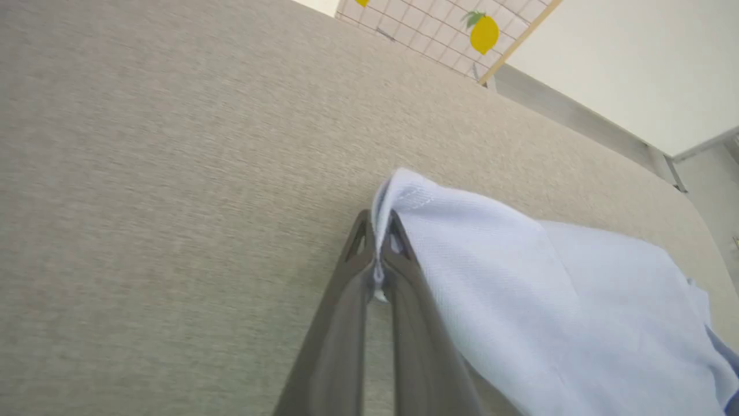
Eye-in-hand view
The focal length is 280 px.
[request] What is the distance between the camera and point x=664, y=78? Tell me briefly.
[reply] The estimated depth of point x=664, y=78 from the camera is 95.7 centimetres.
[request] Compute the depth of point x=616, y=233 in camera coordinates. Tell me briefly.
[reply] The depth of point x=616, y=233 is 27.3 centimetres.
[request] Estimate the distance that separates point x=526, y=326 and point x=616, y=233. Tell me briefly.
[reply] The actual distance between point x=526, y=326 and point x=616, y=233 is close to 18.6 centimetres.
[request] does point x=635, y=259 exceed 15 centimetres in distance from the camera
[reply] yes
[request] I want the one farther from the camera, point x=526, y=326 or point x=256, y=318. Tell me briefly.
[reply] Of point x=526, y=326 and point x=256, y=318, the camera is farther from point x=526, y=326.
[request] Estimate depth: point x=353, y=199. Tell me briefly.
[reply] Point x=353, y=199 sits 18.3 centimetres from the camera.
